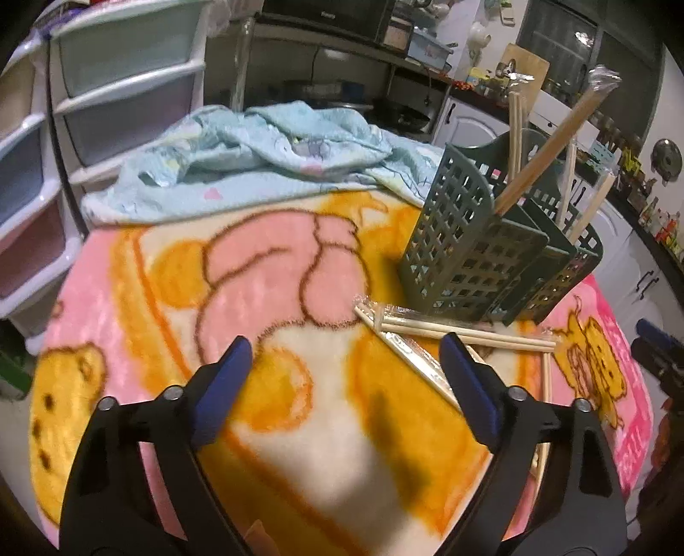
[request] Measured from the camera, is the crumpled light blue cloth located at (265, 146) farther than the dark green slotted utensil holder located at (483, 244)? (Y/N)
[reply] Y
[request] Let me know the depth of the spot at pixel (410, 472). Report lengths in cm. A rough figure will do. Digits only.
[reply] 12
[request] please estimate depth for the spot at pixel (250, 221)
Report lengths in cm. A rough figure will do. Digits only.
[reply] 24
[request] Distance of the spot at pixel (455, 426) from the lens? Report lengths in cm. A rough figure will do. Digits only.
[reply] 15
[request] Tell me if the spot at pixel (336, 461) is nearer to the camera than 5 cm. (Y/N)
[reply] N
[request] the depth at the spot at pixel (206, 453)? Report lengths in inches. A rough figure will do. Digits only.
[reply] 4
